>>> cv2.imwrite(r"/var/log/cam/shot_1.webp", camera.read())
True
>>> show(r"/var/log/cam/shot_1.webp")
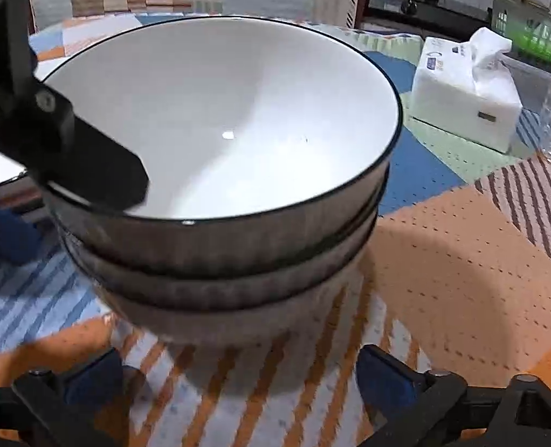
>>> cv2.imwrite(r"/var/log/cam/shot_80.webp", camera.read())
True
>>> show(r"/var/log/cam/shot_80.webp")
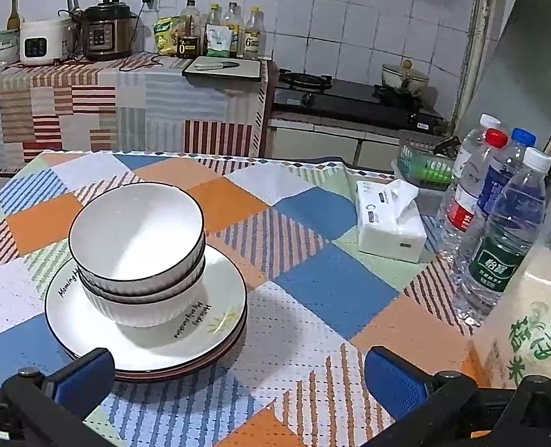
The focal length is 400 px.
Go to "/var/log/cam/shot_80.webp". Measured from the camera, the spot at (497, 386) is 0.326 metres away.
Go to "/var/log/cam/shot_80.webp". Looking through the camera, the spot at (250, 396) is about 0.349 metres away.
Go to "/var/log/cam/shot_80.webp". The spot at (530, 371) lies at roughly 0.275 metres from the camera.
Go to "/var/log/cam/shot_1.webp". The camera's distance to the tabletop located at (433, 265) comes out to 0.203 metres.
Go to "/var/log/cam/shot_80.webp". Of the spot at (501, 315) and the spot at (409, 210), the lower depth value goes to the spot at (501, 315).
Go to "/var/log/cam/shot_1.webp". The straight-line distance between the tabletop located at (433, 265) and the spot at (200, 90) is 0.145 metres.
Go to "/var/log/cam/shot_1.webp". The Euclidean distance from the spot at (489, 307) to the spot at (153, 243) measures 0.173 metres.
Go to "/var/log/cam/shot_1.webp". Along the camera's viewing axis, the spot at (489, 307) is 0.183 metres out.
